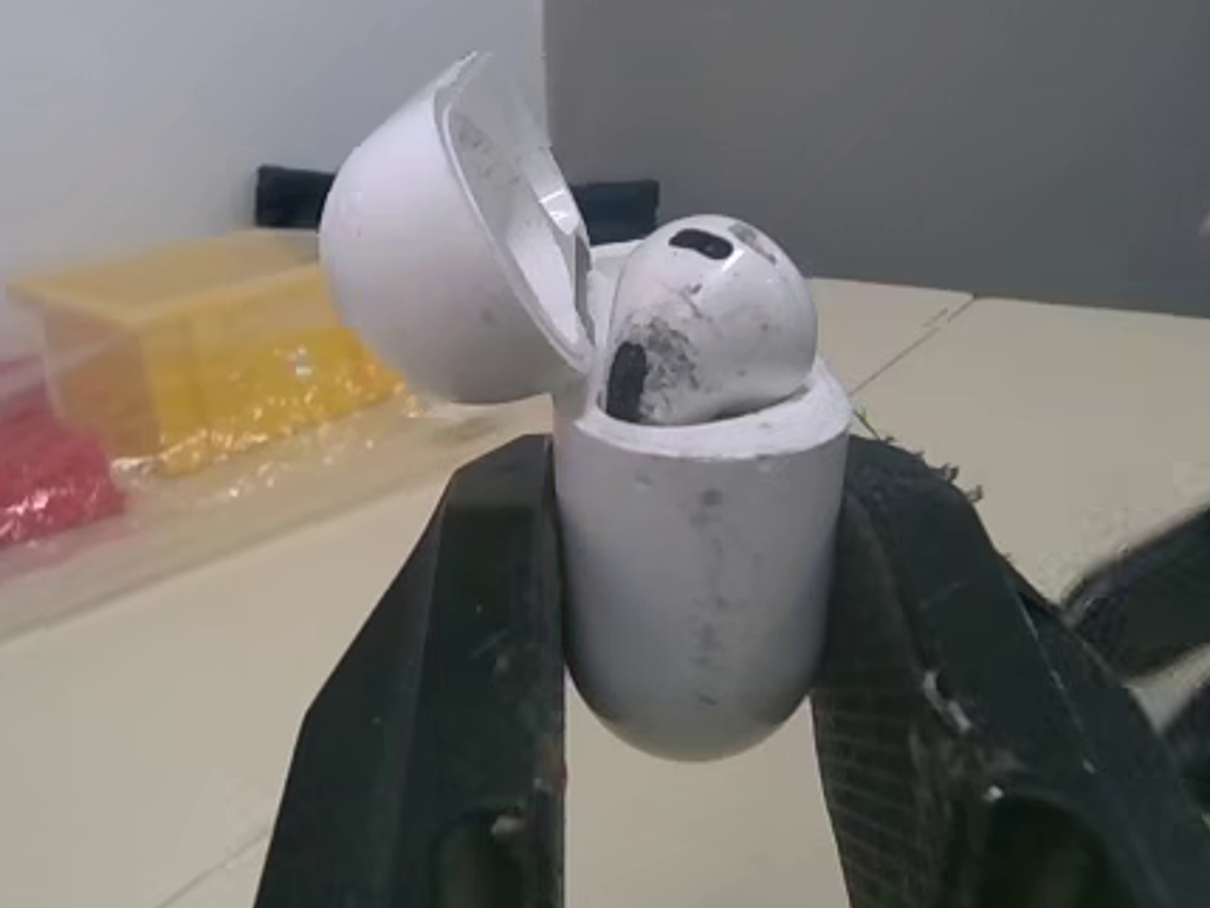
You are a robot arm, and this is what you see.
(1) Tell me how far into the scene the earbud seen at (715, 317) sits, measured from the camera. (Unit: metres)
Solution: Around 0.071 m.
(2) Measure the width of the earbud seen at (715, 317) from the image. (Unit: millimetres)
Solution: Just about 14 mm.
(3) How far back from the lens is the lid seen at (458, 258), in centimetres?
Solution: I'd estimate 6.8 cm.
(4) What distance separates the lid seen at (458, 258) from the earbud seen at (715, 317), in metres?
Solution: Best guess: 0.017 m.
